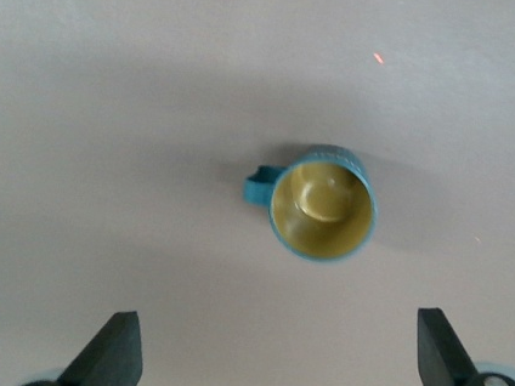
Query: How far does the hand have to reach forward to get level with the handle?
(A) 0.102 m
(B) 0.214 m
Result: (B)
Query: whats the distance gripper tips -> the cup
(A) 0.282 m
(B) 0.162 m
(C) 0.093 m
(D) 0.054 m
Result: (A)
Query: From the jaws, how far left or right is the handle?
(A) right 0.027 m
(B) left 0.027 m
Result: (B)
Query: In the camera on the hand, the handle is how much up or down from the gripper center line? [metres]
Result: Up 0.003 m.
